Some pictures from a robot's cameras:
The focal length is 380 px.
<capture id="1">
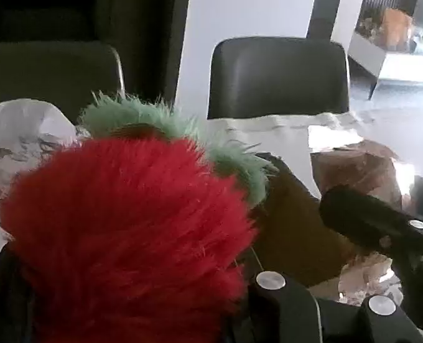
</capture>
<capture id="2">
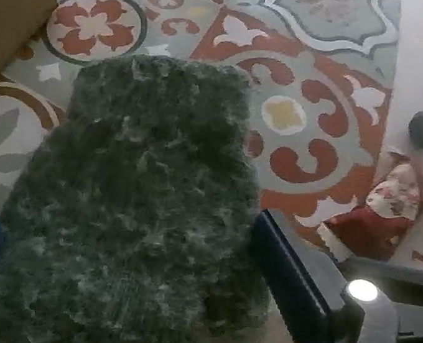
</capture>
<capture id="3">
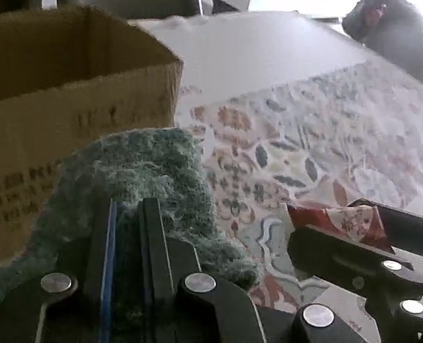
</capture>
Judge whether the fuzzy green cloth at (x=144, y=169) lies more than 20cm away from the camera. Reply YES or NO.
NO

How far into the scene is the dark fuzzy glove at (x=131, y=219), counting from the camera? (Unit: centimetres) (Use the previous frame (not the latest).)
~11.2cm

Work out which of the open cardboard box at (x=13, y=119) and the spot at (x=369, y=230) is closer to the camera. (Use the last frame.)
the spot at (x=369, y=230)

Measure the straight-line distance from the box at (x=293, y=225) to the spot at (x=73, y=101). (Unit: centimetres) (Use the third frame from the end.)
~40.4cm

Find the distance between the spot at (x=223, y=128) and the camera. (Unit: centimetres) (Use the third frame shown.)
~49.9cm

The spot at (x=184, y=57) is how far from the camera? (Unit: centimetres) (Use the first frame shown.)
~147.7cm

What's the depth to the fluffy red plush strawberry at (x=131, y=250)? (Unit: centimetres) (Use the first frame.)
~8.3cm

